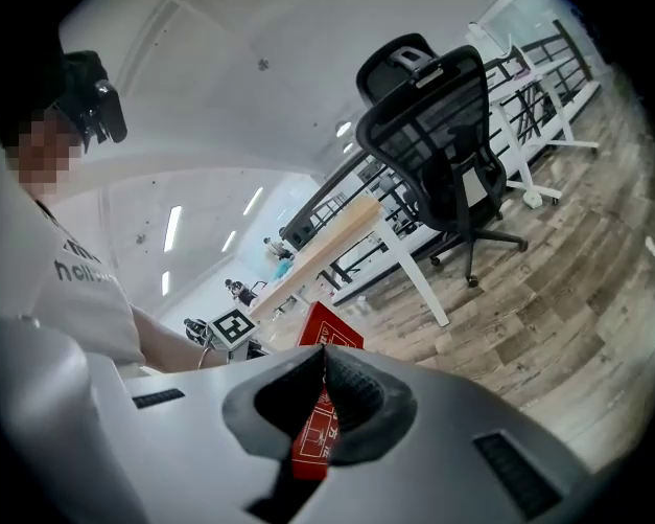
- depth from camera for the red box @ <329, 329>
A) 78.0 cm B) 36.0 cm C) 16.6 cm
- B
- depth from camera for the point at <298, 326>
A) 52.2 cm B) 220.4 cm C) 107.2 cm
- B
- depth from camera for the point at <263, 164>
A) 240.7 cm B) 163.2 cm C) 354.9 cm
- A
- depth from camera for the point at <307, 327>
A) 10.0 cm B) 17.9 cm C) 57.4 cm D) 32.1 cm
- D
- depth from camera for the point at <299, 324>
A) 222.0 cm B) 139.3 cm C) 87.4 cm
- A
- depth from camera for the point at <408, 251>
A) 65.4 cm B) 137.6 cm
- B
